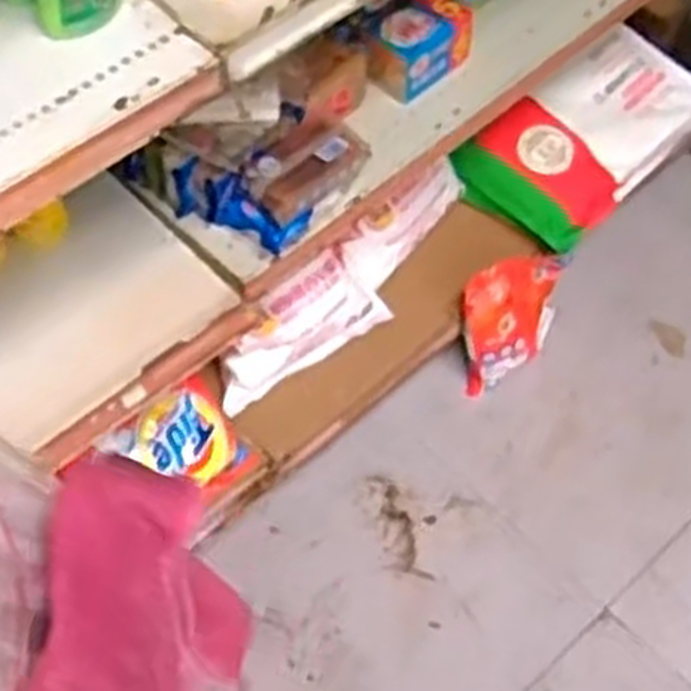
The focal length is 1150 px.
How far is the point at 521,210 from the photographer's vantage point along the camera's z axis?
1522 mm

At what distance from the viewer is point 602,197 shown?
1531mm

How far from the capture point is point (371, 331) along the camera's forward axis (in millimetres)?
1460

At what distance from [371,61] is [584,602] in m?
0.688

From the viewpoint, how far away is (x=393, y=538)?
1.435m

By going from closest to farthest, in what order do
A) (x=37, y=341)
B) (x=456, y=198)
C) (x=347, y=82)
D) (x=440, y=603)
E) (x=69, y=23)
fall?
(x=69, y=23) → (x=37, y=341) → (x=347, y=82) → (x=440, y=603) → (x=456, y=198)

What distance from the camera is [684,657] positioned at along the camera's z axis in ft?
4.503

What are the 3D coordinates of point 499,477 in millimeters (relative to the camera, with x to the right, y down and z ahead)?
(201, 172, 1491)

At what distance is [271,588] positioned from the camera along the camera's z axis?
136.4 centimetres

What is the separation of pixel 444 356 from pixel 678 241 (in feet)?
1.254

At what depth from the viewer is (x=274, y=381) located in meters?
1.411

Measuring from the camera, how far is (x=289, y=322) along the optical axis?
140.1cm

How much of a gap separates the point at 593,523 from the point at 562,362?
23.6 centimetres

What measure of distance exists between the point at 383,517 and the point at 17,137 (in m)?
0.771

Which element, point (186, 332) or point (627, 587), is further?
point (627, 587)

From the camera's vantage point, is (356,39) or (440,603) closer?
(356,39)

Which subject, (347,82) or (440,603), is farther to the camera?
(440,603)

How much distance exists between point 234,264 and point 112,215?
13.2 centimetres

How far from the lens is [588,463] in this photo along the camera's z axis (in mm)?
1516

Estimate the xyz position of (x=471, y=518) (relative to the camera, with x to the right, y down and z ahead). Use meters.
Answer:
(0.161, 0.221, 1.454)

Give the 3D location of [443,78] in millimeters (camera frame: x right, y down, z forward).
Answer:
(105, -286, 1256)

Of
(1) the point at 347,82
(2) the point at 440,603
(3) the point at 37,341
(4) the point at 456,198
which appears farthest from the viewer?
(4) the point at 456,198

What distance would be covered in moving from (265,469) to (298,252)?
314 mm
